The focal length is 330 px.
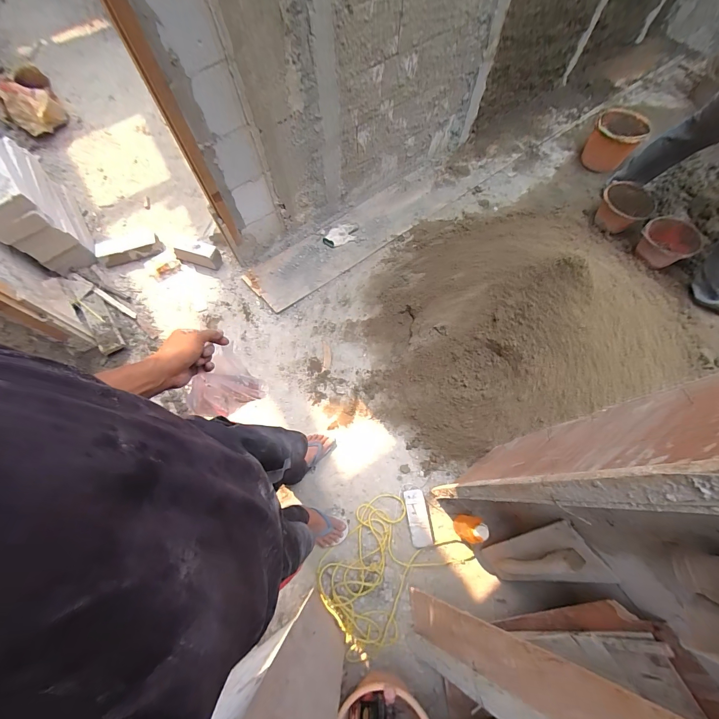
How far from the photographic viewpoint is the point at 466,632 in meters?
0.966

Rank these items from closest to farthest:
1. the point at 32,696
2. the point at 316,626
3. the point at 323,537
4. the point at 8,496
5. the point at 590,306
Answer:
the point at 32,696
the point at 8,496
the point at 316,626
the point at 590,306
the point at 323,537

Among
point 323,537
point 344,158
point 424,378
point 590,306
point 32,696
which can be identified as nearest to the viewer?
point 32,696

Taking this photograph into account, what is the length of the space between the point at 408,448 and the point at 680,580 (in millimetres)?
914

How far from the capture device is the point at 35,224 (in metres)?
1.514

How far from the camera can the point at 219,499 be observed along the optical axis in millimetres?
310

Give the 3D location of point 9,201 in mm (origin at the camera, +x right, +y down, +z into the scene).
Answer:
(-1525, -688, 1434)

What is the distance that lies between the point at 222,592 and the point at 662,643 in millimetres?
1028

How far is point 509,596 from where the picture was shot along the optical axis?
1.164 metres

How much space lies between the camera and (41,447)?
17.2 cm

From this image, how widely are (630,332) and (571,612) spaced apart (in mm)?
977

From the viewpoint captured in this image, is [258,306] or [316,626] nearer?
[316,626]

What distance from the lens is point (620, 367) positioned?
116.0 centimetres

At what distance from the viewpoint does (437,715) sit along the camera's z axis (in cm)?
103.8

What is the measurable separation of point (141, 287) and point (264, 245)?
692mm

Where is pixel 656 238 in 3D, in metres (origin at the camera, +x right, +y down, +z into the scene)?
(1.484, -0.603, 1.645)

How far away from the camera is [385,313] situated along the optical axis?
1633 millimetres

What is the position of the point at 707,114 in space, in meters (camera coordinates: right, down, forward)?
(1.341, -0.946, 1.269)

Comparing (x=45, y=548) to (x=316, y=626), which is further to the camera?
(x=316, y=626)

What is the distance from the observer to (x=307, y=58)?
3.924ft

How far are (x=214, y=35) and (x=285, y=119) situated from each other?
1.062ft

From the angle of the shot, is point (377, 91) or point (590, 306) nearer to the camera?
point (590, 306)

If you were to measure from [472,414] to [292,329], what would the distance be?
3.086 ft
